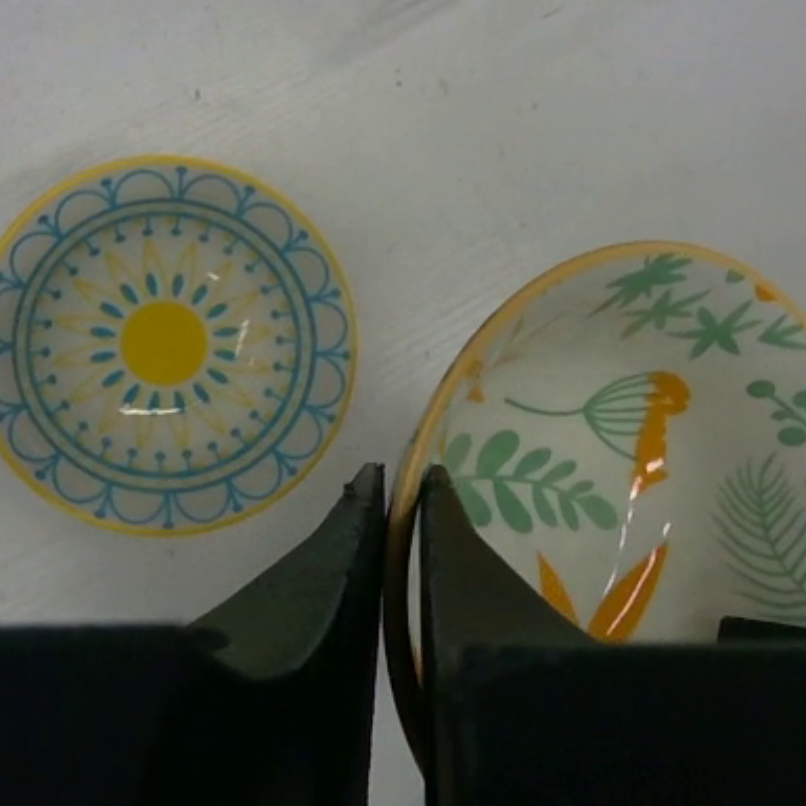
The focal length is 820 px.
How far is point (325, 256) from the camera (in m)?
0.291
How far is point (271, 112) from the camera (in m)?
0.320
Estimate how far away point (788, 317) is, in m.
0.170
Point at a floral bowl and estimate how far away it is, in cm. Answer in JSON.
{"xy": [162, 321], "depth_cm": 29.2}
